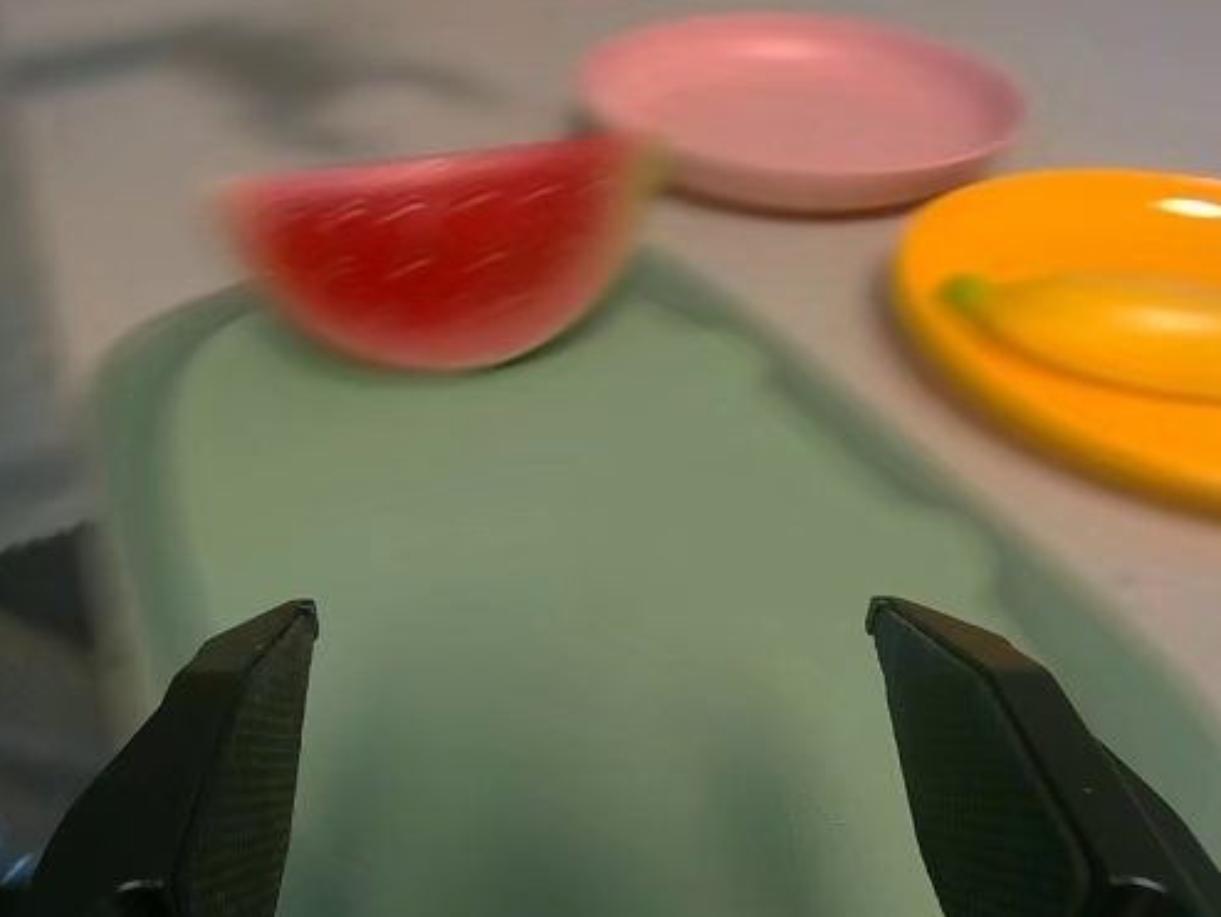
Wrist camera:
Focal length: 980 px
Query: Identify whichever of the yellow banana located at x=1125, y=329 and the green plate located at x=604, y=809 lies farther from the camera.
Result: yellow banana
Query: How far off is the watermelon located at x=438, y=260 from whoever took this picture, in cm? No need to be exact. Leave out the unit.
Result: 29
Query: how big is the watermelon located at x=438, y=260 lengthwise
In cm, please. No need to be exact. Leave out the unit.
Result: 11
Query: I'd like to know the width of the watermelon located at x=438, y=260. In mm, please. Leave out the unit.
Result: 61
